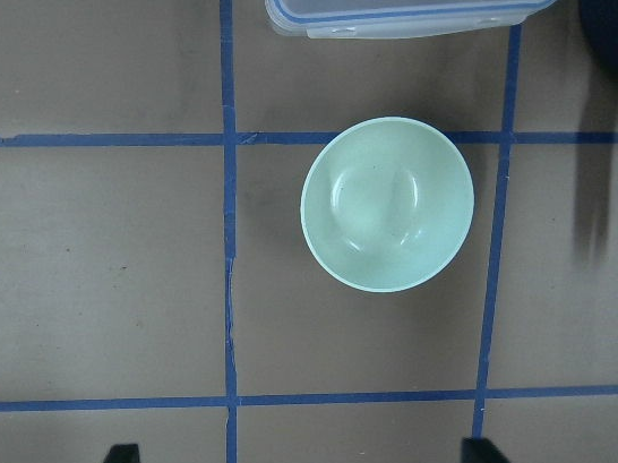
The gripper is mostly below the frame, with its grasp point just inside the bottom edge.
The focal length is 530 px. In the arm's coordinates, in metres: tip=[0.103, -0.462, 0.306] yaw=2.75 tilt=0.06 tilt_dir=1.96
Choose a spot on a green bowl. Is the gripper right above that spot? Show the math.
Green bowl: at (387, 197)
Spot straight below the gripper: (256, 273)
Offset right in the image: about 0.115 m
Offset up in the image: about 0.065 m
Image right, in the arm's axes = (cos(yaw), sin(yaw)) = (cos(2.75), sin(2.75)) = (-0.924, 0.382)
Image up, in the arm's axes = (-sin(yaw), cos(yaw)) = (-0.382, -0.924)
Move = offset right * image right + offset up * image up = 0.115 * (-0.924, 0.382) + 0.065 * (-0.382, -0.924) = (-0.131, -0.016) m
Goal = tip + move = (0.103, -0.462) + (-0.131, -0.016) = (-0.028, -0.478) m
Length of the move = sqrt((-0.131)^2 + (-0.016)^2) = 0.132 m
Lined up (within 0.02 m)? 0.132 >= 0.02, so no
